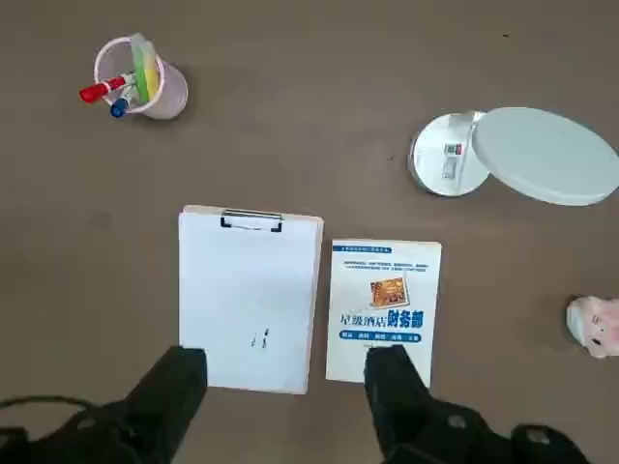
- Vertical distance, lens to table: 58.7 cm
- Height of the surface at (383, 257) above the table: 1.5 cm
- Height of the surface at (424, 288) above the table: 1.5 cm
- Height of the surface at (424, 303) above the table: 1.5 cm
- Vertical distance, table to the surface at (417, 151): 3.6 cm
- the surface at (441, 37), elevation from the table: 0.0 cm
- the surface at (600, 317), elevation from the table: 6.4 cm
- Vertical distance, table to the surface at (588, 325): 5.8 cm
